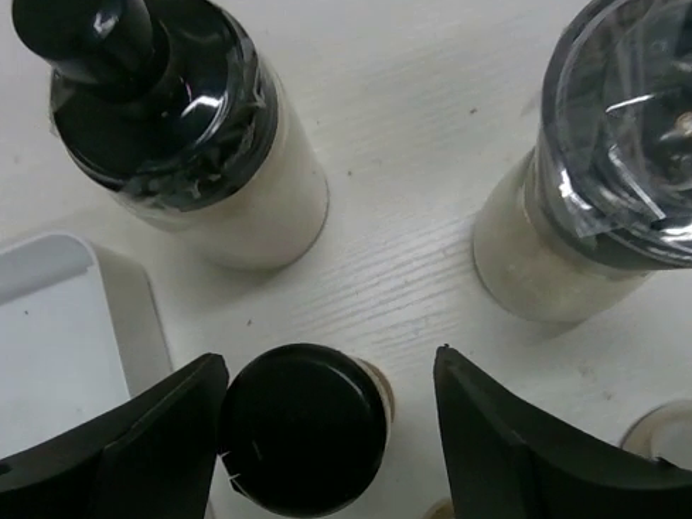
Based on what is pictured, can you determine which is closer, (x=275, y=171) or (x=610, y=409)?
(x=275, y=171)

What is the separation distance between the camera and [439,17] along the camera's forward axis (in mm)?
262

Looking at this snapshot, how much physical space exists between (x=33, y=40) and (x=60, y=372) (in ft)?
0.569

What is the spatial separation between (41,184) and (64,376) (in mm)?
93

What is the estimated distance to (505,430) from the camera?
87 mm

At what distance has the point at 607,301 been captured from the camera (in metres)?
0.198

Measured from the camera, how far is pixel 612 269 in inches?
5.76

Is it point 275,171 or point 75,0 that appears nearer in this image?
point 75,0

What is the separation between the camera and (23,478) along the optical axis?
0.068 m

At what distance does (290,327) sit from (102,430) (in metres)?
0.150

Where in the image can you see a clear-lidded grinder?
(650, 132)

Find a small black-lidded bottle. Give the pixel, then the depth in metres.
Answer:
[303, 429], 0.127 metres

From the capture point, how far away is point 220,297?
24.6cm

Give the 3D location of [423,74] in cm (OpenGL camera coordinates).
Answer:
(3.5, 8.4, -25.7)

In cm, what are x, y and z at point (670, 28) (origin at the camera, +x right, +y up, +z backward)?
(6.3, 4.5, -10.9)

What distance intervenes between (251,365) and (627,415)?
163mm

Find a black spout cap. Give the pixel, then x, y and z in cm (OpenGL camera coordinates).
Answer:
(176, 125), at (-4.2, 3.3, -13.9)

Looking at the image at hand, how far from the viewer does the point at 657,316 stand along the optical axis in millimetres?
224

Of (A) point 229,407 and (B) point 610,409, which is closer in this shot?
(A) point 229,407

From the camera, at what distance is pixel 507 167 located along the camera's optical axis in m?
0.244
